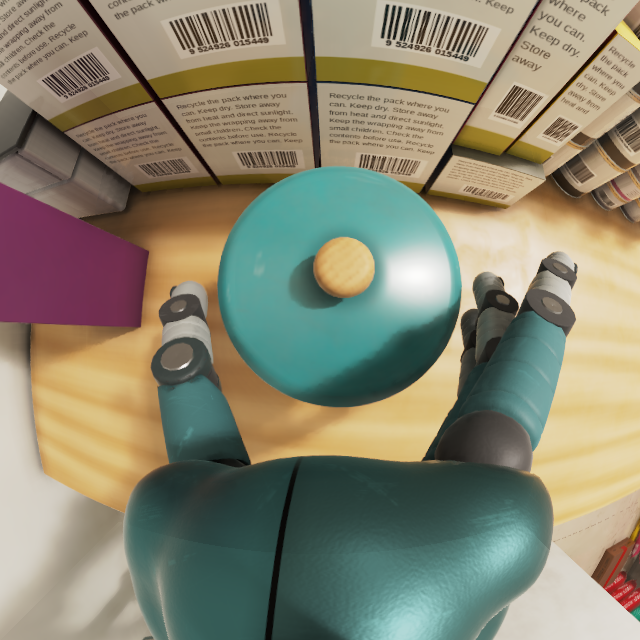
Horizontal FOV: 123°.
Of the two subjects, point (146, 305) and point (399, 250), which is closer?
point (399, 250)

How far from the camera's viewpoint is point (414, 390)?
0.26 meters

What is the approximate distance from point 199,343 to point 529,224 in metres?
0.34

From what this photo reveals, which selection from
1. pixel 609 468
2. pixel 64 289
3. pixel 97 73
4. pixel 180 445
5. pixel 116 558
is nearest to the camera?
pixel 180 445

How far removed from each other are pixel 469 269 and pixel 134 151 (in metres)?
0.32

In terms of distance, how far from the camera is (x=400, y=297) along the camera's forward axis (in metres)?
0.12

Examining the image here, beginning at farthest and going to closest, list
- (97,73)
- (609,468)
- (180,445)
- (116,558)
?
(116,558), (609,468), (97,73), (180,445)

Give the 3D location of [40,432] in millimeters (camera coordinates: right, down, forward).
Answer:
(-396, 159, 268)

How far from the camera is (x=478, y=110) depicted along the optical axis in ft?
0.47

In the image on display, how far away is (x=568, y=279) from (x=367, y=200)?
0.09 metres

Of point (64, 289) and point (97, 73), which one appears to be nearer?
point (97, 73)

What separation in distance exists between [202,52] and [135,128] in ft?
0.32

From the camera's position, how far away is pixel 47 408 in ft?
0.88

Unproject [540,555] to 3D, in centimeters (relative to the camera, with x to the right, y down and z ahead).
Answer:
(3.1, 3.3, 2.4)

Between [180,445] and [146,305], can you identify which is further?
[146,305]

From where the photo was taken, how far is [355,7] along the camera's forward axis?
3.07 inches

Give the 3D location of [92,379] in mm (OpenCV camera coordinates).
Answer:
(-260, 68, 267)

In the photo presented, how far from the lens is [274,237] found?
11.9 centimetres

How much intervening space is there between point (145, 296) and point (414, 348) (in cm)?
26.7

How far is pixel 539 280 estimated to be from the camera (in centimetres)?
8.1

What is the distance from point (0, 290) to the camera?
10.1 centimetres

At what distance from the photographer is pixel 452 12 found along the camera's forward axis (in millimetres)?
70

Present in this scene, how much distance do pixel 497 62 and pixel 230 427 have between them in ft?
0.66
